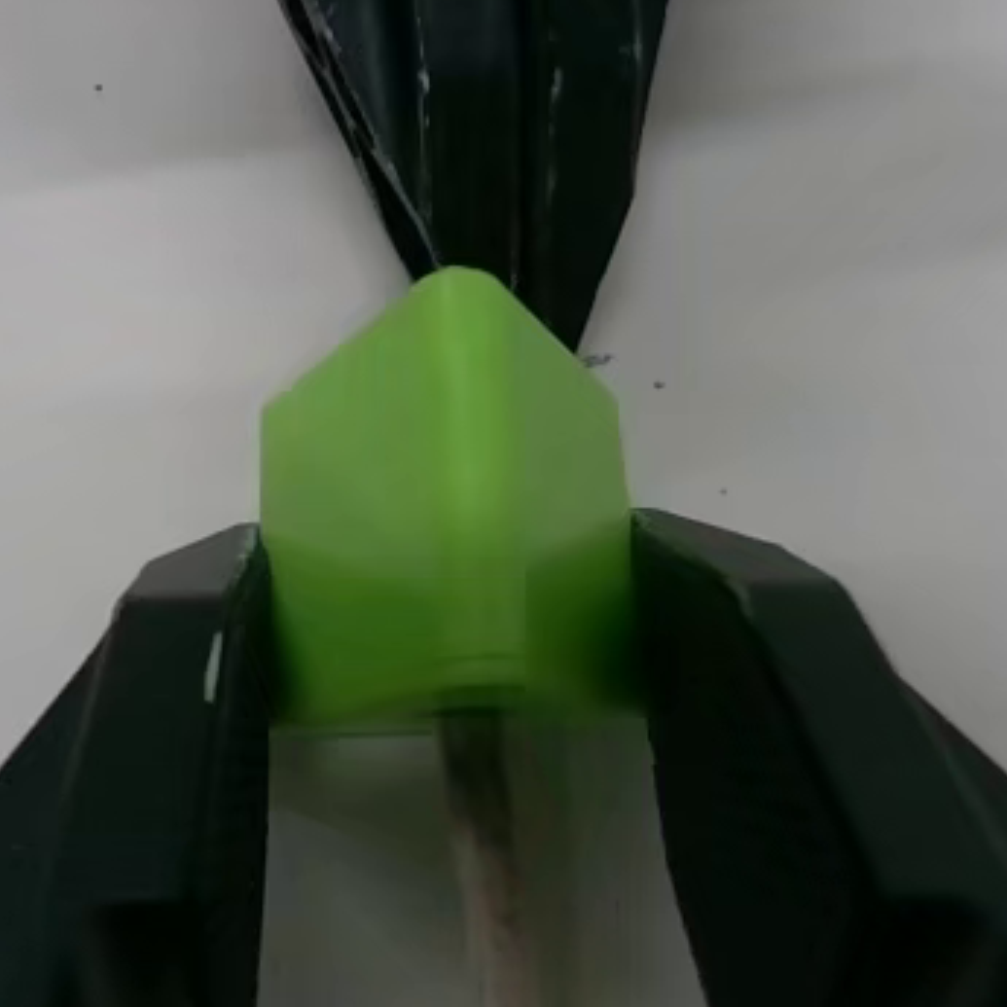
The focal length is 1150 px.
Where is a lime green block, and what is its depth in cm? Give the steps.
Location: (439, 503)
Edges: (429, 274), (460, 708)
Span in the image = √((460 - 429)² + (708 - 274)²) = 435 px
Physical span ≈ 3.1 cm
Depth = focal length × physical span / span in the image = 1150 × 3.1 / 435 = 8.2 cm
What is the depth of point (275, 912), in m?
0.089
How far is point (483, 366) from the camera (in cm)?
8.1
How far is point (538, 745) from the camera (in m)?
0.094
